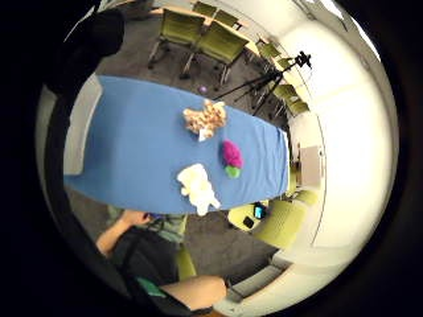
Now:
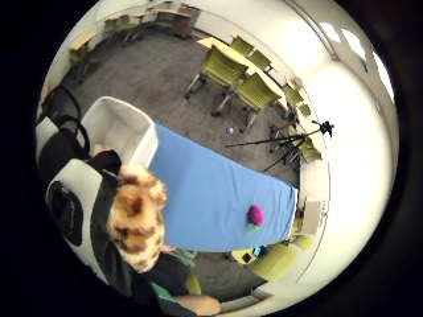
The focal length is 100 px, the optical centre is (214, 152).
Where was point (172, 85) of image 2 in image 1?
[134, 61]
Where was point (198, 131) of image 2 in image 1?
hidden
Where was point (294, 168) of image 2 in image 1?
[282, 124]
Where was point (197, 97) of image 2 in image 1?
[162, 65]
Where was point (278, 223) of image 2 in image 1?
[270, 170]
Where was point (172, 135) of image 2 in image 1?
[119, 80]
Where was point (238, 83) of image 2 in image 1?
[199, 37]
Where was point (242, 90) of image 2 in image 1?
[205, 43]
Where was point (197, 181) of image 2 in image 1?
[140, 115]
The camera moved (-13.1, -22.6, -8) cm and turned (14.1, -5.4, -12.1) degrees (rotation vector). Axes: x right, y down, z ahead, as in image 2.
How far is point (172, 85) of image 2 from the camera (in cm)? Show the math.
Same point in image 1: (134, 61)
Lens distortion: too large to triangulate
Depth ≈ 131.7 cm
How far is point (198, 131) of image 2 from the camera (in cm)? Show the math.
Same point in image 1: hidden, so can't triangulate
Depth ≈ 128.8 cm
